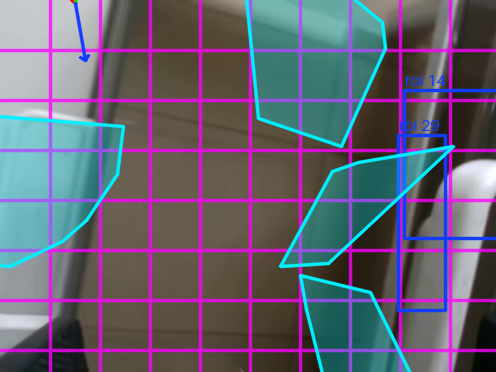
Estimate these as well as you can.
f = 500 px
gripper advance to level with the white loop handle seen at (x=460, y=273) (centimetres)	6.9
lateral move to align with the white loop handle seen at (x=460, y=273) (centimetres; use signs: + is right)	7.2
